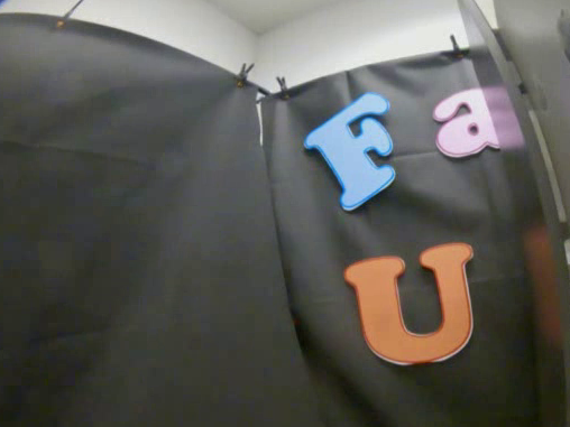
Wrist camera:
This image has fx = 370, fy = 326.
camera range to the point at [127, 139]: 73.0 centimetres
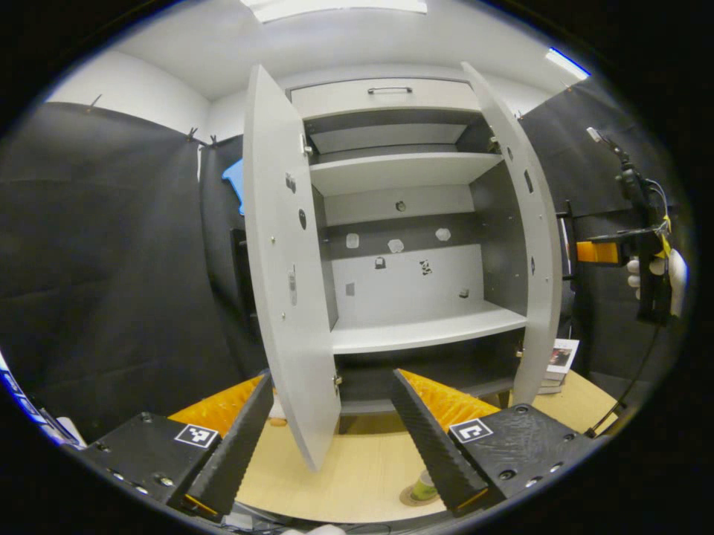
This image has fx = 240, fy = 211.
camera range to the closed drawer at [385, 96]: 44.1 centimetres
